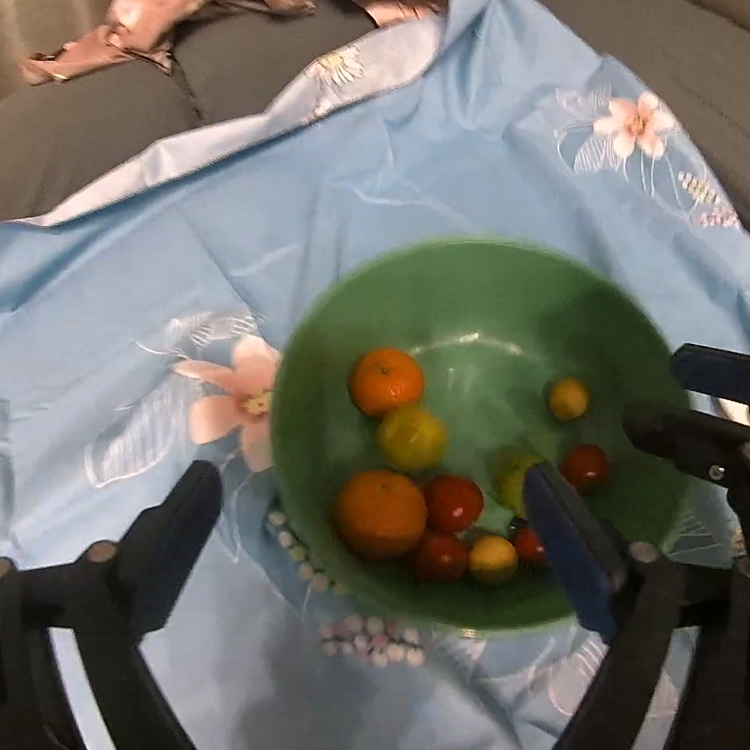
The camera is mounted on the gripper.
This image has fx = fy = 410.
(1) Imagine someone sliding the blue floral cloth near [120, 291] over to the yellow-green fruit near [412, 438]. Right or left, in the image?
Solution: right
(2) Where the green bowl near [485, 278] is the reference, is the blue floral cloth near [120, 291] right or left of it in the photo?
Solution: left
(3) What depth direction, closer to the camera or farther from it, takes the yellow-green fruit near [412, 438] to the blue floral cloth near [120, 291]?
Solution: farther
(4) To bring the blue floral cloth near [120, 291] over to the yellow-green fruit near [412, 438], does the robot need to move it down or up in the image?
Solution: down
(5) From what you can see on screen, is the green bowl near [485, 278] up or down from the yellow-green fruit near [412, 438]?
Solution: up
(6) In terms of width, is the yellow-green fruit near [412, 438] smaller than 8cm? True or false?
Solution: true
